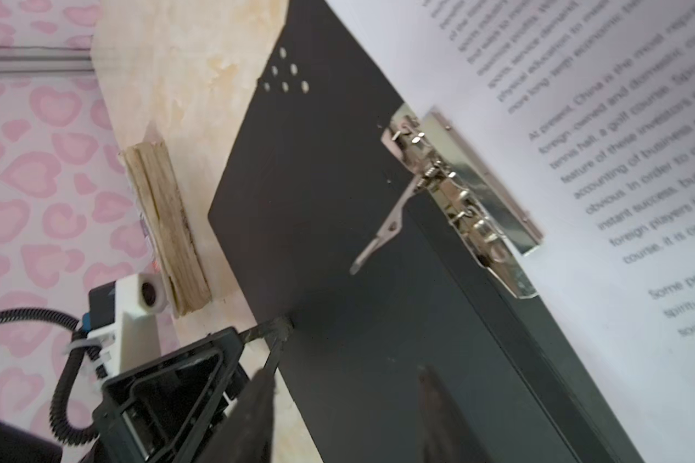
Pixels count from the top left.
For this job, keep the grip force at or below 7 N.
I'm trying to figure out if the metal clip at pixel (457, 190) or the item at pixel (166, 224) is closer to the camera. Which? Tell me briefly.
Should be the metal clip.

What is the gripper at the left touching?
It is touching the edge of the black folder.

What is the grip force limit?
The grip force limit is 7 N.

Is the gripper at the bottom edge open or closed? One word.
Open

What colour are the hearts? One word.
Pink

